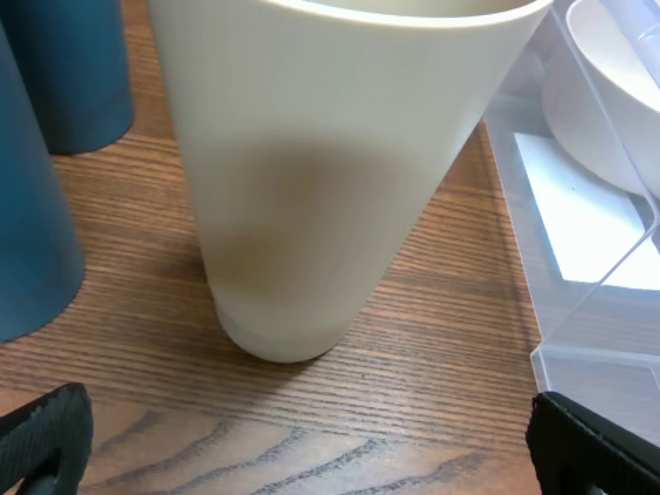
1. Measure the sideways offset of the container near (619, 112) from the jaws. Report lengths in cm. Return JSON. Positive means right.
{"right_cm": 12.0}
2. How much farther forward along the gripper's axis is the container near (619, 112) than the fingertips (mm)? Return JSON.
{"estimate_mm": 109}
